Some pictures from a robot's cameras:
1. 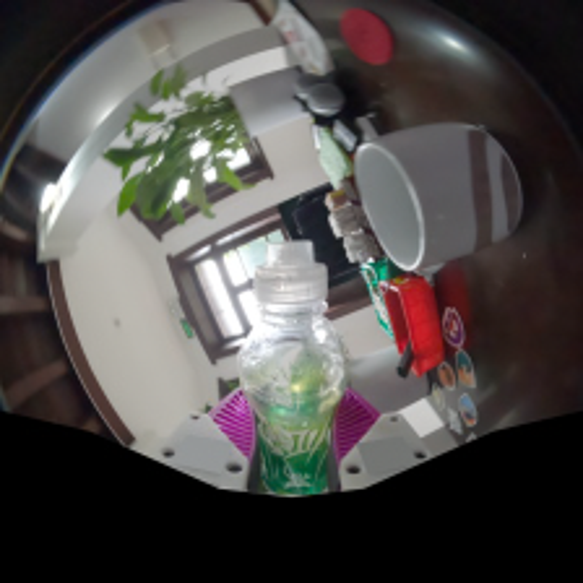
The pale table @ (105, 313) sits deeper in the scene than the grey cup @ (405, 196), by 6.3 feet.
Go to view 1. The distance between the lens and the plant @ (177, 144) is 1.3 feet.
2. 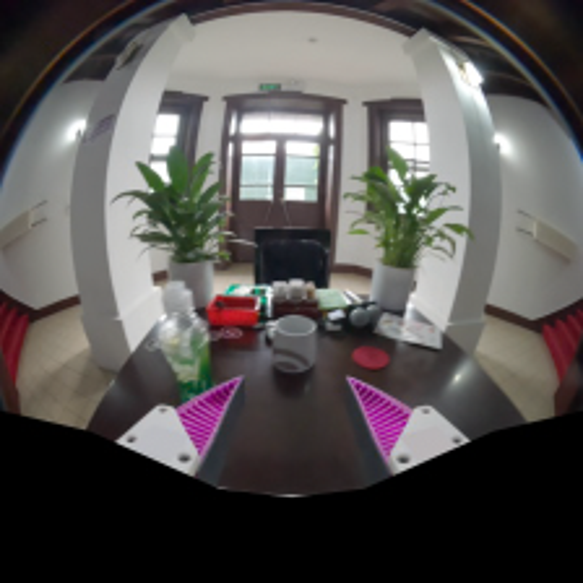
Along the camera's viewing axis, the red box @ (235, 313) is 1.9 feet out.
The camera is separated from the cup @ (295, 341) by 1.4 feet.
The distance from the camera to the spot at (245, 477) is 0.7 feet.
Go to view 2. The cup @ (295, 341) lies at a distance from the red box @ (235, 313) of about 0.8 feet.
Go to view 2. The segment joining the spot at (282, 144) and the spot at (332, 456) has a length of 13.2 feet.
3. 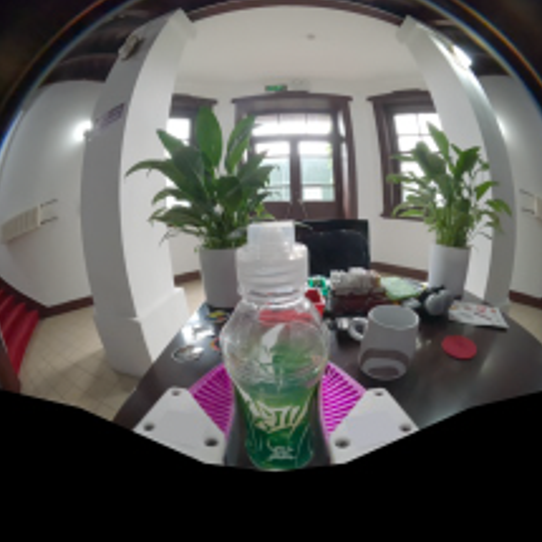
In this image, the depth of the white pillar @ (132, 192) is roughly 3.1 feet.
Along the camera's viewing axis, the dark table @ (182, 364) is 1.1 feet out.
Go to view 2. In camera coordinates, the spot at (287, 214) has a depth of 12.3 feet.
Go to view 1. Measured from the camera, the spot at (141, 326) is 8.7 feet away.
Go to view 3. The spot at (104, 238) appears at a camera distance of 3.1 feet.
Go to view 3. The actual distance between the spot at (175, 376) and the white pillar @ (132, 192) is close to 3.5 feet.
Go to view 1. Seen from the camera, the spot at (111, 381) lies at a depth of 5.6 feet.
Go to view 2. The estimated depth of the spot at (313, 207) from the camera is 12.2 feet.
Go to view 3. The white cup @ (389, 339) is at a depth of 0.8 feet.
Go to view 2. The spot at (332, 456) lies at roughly 0.9 feet from the camera.
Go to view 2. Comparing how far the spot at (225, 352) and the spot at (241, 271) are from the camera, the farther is the spot at (241, 271).
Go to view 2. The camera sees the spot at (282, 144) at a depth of 10.6 feet.
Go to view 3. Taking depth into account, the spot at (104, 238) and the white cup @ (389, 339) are 4.2 feet apart.
